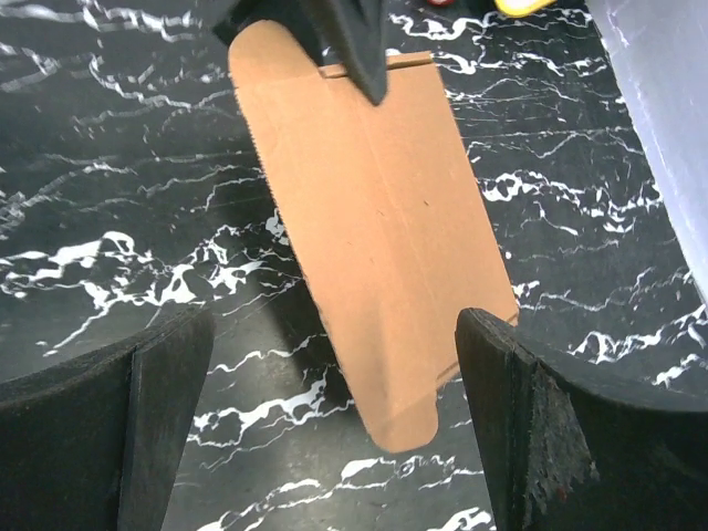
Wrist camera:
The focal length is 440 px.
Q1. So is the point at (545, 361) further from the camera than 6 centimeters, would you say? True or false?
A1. true

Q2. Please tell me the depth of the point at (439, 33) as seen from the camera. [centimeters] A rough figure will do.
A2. 42

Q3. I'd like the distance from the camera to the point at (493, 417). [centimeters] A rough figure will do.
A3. 11

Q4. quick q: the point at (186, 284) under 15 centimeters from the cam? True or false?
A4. false

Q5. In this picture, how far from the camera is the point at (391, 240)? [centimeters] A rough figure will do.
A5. 23

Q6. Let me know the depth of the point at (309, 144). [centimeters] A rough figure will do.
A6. 21

